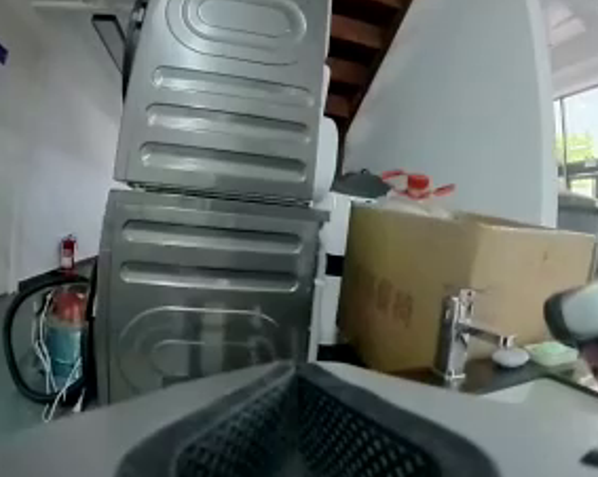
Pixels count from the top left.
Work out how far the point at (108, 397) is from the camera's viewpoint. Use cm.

67 cm

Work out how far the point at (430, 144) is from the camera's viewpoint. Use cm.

157 cm

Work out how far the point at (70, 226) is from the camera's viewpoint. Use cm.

301 cm

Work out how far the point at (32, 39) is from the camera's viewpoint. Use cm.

178 cm

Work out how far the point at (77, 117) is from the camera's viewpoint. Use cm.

279 cm

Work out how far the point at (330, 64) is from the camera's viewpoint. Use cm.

190 cm

